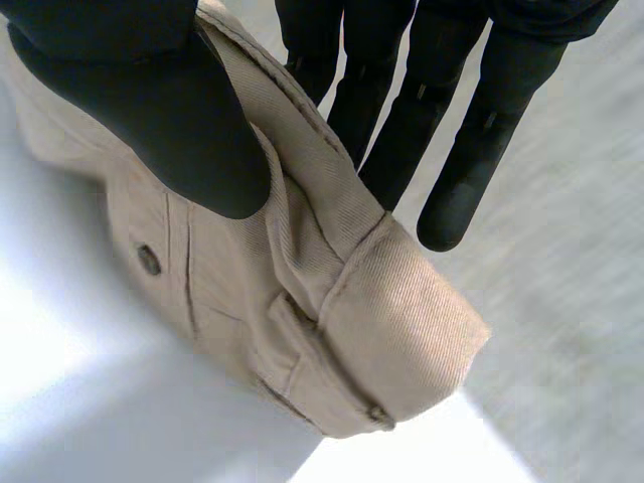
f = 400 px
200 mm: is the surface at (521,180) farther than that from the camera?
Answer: Yes
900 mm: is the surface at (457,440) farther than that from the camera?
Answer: No
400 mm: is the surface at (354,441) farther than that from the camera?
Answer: No
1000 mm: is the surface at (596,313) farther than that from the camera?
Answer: No
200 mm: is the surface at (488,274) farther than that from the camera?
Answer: Yes
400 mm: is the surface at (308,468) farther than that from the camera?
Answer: No
